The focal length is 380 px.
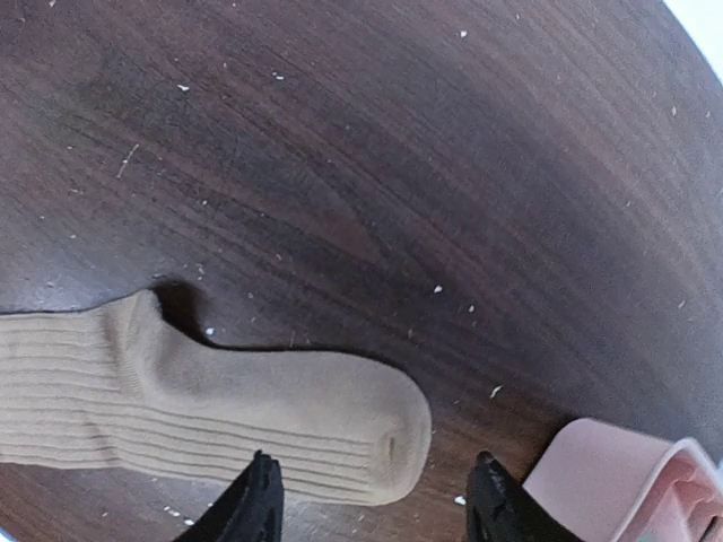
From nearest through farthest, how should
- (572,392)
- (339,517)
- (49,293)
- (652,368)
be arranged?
(49,293), (339,517), (572,392), (652,368)

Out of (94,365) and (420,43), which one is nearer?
(94,365)

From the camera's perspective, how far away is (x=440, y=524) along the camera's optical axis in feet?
0.610

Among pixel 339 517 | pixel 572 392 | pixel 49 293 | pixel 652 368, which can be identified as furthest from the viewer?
pixel 652 368

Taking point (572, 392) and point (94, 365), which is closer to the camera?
point (94, 365)

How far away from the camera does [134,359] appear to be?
5.88 inches

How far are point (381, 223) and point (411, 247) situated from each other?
19 mm

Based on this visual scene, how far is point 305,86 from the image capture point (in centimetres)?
17.1

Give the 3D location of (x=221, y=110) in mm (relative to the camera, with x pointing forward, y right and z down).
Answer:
(161, -68, -75)

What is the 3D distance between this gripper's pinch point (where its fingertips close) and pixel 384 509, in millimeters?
114

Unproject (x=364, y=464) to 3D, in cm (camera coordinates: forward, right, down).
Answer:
(17.5, -0.1, 9.8)

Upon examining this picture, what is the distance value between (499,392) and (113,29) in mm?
289

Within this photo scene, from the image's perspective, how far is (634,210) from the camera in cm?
22.7

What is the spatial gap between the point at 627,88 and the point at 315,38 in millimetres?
242

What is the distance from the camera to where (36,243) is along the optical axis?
13.7 centimetres

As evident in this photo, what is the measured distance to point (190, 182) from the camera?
158mm

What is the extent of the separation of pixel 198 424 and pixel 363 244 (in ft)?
0.377

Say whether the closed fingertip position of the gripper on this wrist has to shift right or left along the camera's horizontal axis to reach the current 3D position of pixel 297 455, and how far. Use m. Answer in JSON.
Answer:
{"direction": "left", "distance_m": 0.035}

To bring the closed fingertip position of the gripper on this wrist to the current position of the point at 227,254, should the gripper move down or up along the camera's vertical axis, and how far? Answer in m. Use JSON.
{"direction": "up", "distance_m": 0.061}

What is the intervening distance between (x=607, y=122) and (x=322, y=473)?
0.286 meters

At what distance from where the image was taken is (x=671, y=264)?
0.784ft

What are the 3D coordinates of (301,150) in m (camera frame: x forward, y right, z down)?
(0.170, -0.031, -0.055)

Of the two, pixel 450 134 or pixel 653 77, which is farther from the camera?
pixel 653 77

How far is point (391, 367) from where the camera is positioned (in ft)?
0.589

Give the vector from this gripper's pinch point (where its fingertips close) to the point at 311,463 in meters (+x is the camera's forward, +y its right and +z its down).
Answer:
(0.077, -0.029, 0.040)

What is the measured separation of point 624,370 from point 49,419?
352 millimetres

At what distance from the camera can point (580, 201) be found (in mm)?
212
